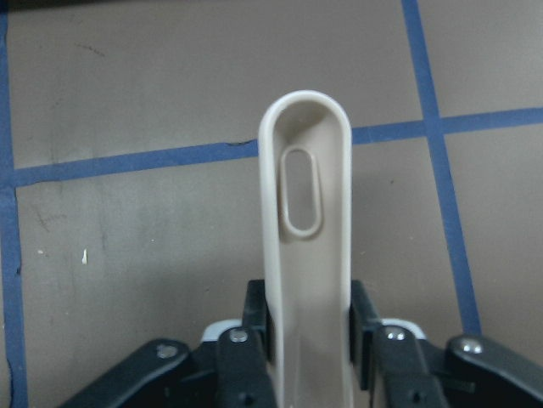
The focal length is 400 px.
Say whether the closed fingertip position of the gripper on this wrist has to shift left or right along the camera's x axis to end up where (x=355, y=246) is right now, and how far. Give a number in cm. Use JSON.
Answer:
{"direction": "right", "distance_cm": 3.1}

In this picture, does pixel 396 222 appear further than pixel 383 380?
Yes

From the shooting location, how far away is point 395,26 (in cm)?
23.5

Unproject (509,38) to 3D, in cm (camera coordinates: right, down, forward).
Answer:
(13.8, -9.8, 23.6)

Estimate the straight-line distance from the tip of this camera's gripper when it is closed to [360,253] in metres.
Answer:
0.07

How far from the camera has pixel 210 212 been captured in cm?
21.6

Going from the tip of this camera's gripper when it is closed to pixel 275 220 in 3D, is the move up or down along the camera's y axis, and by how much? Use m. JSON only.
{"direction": "up", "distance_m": 0.033}

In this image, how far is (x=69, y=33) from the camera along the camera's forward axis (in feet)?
0.75

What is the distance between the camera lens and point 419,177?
0.728ft

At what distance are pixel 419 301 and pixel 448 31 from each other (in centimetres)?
15.8

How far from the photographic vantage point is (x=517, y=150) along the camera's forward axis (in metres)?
0.23

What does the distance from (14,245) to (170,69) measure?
0.13 meters

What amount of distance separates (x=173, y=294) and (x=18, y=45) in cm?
16.8

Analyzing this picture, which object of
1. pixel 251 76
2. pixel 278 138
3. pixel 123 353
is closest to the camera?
pixel 278 138

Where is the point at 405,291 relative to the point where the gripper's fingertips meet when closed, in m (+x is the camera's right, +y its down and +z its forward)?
(0.056, 0.009, 0.053)

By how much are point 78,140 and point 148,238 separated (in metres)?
0.07

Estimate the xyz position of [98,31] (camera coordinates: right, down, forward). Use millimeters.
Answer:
(-104, -99, 229)

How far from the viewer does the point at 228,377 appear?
0.277 ft

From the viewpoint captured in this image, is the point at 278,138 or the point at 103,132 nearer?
the point at 278,138

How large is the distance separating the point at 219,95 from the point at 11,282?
0.15 metres

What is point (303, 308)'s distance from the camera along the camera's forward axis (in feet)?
0.50

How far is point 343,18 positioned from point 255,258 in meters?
0.15

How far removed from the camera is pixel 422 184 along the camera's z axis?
0.22m

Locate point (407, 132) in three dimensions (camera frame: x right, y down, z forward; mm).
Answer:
(73, -40, 225)

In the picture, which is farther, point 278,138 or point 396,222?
point 396,222

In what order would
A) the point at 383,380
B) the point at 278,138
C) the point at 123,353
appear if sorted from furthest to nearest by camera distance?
the point at 123,353
the point at 278,138
the point at 383,380

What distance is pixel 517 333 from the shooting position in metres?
0.21
